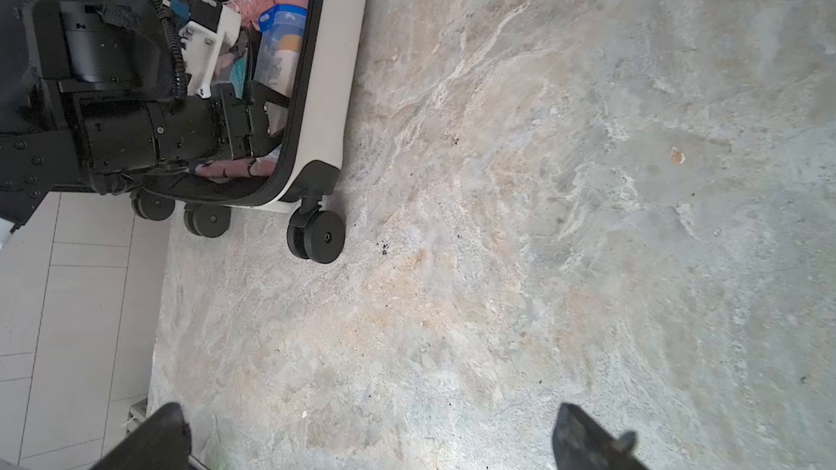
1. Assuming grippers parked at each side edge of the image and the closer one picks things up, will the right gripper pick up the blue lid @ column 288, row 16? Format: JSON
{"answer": "no"}
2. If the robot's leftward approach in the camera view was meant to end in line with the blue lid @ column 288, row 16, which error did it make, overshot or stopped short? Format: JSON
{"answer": "stopped short"}
